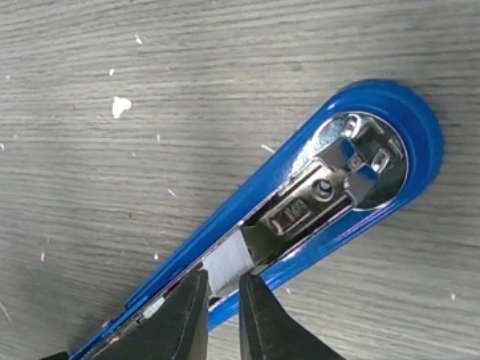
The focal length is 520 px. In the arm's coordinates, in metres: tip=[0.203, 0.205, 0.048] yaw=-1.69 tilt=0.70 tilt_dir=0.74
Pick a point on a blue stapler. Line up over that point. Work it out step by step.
Blue stapler: pixel (367, 153)
Going straight down, the gripper lands at: (245, 266)
Error right in the image: about 0.030 m
Error up in the image: about 0.038 m
Image right, in the arm's axes = (cos(yaw), sin(yaw)) = (cos(-1.69), sin(-1.69)) = (-0.119, -0.993)
Image up, in the arm's axes = (-sin(yaw), cos(yaw)) = (0.993, -0.119)
Move = error right * image right + error up * image up = 0.030 * (-0.119, -0.993) + 0.038 * (0.993, -0.119) = (0.034, -0.034) m
New position = tip + move = (0.203, 0.205) + (0.034, -0.034) = (0.237, 0.171) m
Length of the move = sqrt(0.034^2 + (-0.034)^2) = 0.048 m
Lined up before the move (within 0.02 m)? 0.048 >= 0.02, so no
